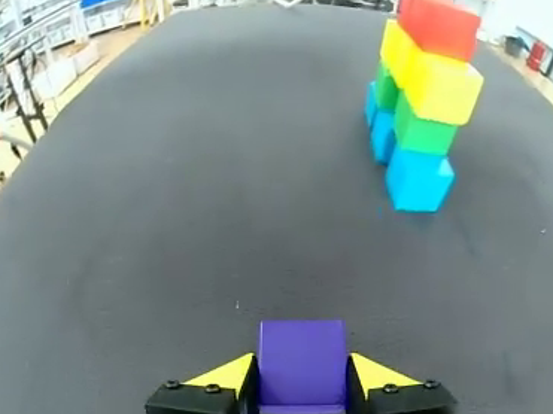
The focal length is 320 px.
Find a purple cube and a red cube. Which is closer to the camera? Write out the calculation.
Purple cube: at (301, 355), depth ~ 9.6 cm
Red cube: at (441, 27), depth ~ 12.0 cm
Compare the depths: 9.6 < 12.0
Closer to the camera: purple cube
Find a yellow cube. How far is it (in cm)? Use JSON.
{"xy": [441, 90], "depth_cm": 13.2}
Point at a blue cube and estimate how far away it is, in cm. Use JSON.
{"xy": [418, 176], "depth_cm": 17.0}
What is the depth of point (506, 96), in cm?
32.7
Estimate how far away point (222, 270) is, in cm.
15.4
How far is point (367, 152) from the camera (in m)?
0.216
